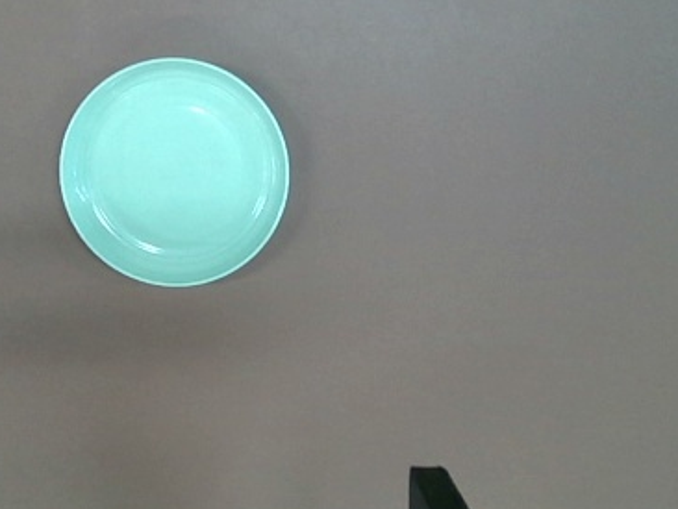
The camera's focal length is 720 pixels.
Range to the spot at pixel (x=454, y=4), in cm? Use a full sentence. The range from the camera to the spot at pixel (x=454, y=4) is 62.0 cm.
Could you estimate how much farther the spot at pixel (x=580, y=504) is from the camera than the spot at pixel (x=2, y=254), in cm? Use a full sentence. Relative to the camera, the spot at pixel (x=580, y=504) is deeper than the spot at pixel (x=2, y=254) by 11.8 cm.
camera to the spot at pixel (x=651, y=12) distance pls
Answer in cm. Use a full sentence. The range from the camera to the spot at pixel (x=651, y=12) is 64.1 cm.
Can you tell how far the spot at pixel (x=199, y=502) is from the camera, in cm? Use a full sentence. In this image, the depth of the spot at pixel (x=199, y=502) is roughly 69.7 cm.
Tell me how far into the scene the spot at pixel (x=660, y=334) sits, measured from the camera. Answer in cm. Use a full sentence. The spot at pixel (x=660, y=334) appears at a camera distance of 70.8 cm.
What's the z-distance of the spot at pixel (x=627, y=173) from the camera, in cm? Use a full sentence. The spot at pixel (x=627, y=173) is at a depth of 67.0 cm.
